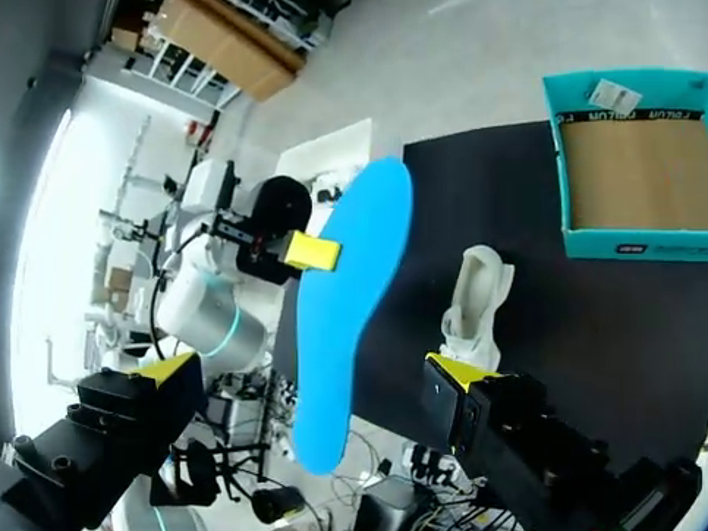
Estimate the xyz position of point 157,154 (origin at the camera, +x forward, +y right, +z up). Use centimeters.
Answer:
(380.3, -294.2, 167.4)

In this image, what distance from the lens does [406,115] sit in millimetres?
1830

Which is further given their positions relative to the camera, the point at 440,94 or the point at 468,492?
the point at 440,94

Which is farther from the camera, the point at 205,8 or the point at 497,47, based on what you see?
the point at 205,8

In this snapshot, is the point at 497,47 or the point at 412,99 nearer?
the point at 497,47

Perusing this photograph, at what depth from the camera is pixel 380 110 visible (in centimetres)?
200.0

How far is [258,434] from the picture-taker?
1993mm

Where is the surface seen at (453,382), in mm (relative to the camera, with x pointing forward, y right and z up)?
(92, 33, -38)

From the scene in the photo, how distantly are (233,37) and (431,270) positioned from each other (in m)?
3.241

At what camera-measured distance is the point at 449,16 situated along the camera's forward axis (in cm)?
167.9

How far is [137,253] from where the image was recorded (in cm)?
347.7

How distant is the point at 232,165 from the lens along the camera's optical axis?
5.546 feet

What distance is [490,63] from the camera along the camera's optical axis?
1.444 meters

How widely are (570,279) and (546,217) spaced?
12.9 cm

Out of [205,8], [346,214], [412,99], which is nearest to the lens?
[346,214]

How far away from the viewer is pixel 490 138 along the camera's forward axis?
24.49 inches

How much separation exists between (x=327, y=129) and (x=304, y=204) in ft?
7.529

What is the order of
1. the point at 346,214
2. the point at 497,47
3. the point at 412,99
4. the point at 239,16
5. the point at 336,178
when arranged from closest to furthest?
the point at 346,214
the point at 336,178
the point at 497,47
the point at 412,99
the point at 239,16

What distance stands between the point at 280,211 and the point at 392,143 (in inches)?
20.66

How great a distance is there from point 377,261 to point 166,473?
226.1 centimetres

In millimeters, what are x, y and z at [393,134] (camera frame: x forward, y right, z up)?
(748, 109, 335)

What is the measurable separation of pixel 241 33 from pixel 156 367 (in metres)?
3.586

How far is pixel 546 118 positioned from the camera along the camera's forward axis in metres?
1.209
